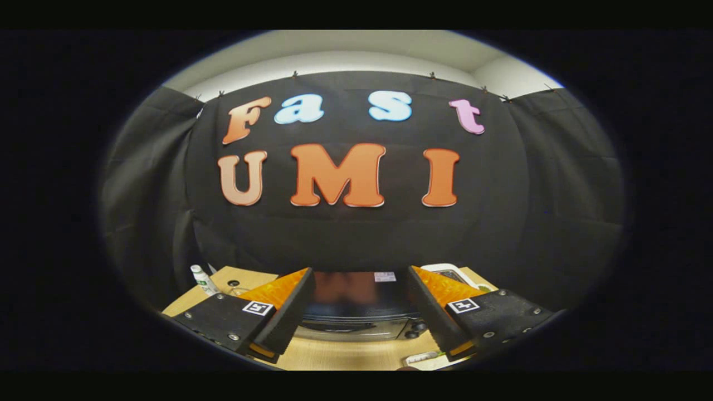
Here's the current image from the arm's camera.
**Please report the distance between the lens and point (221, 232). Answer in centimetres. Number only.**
78.2

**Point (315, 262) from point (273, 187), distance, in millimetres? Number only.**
434

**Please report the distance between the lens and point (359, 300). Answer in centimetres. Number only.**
34.6

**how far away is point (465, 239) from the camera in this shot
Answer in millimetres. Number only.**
762

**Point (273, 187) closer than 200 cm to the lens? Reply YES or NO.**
YES

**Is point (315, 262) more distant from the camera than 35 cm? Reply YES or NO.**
YES

